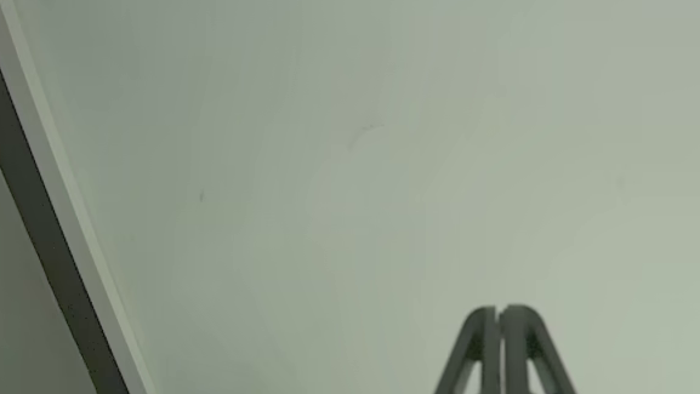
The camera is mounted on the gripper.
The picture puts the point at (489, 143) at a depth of 21.6 in.
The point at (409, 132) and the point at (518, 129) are 4.0 in apart.
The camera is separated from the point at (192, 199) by 25.5 in.
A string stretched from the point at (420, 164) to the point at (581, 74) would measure 6.7 in.
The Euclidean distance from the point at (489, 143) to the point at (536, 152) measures 1.8 in.
